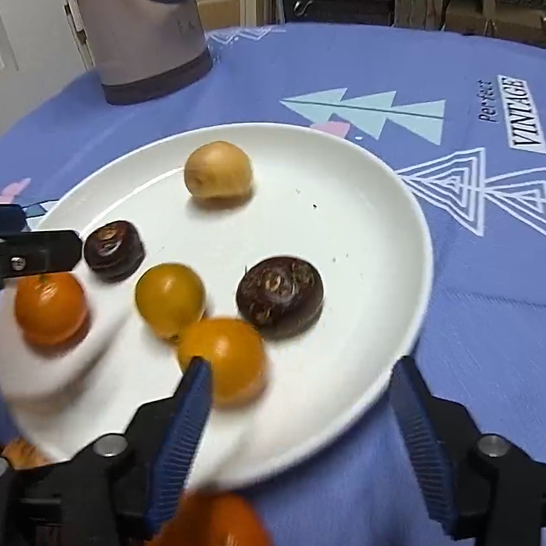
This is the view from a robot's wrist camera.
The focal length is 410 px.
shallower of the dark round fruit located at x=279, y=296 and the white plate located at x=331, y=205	dark round fruit
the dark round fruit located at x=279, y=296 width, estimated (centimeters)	4.2
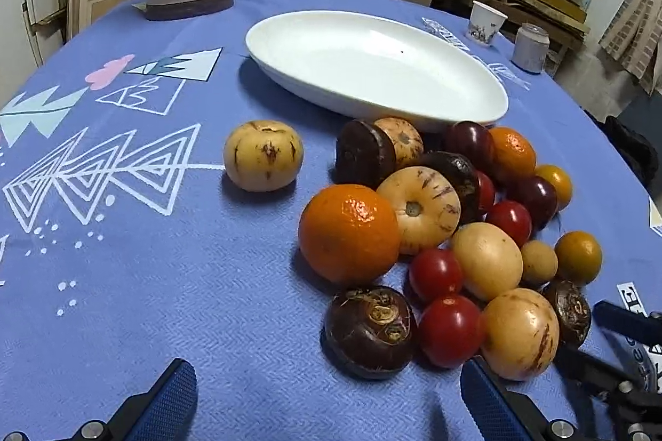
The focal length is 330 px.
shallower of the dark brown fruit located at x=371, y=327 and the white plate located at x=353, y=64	dark brown fruit
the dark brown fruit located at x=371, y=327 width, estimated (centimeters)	3.8
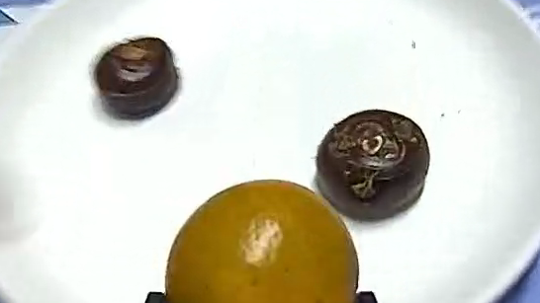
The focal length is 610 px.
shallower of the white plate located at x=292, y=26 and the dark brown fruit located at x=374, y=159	dark brown fruit
